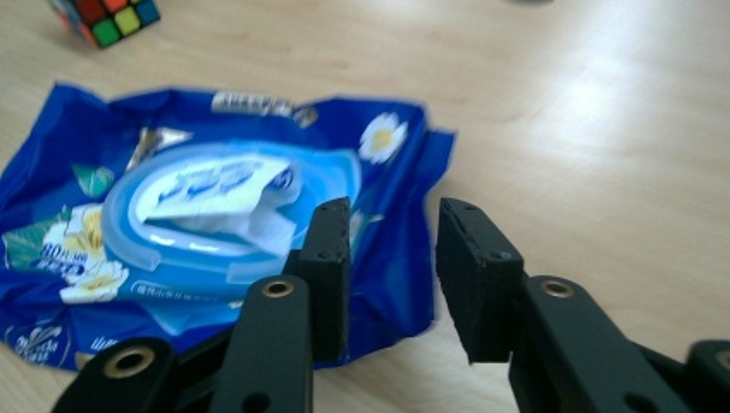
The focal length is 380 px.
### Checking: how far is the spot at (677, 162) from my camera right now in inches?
~8 in

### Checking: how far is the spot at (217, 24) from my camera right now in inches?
~12 in

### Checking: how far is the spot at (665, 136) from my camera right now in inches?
~8 in

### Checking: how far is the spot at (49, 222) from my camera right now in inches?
~7 in

